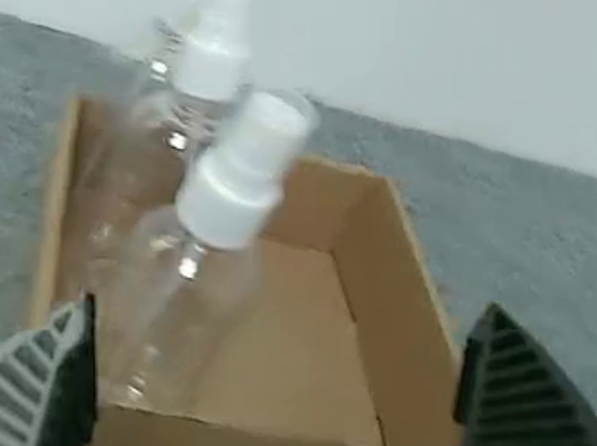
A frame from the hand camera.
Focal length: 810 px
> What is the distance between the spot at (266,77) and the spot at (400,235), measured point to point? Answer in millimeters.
Around 245 millimeters.
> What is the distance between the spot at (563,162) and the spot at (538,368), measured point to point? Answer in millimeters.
Around 606 millimeters.
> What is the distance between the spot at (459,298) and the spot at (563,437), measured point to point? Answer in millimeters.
Around 396 millimeters.
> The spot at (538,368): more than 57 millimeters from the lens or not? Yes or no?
yes
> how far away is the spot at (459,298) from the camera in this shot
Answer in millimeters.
Approximately 487 millimeters.
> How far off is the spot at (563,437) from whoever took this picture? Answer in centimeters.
Maybe 9.7 centimeters.
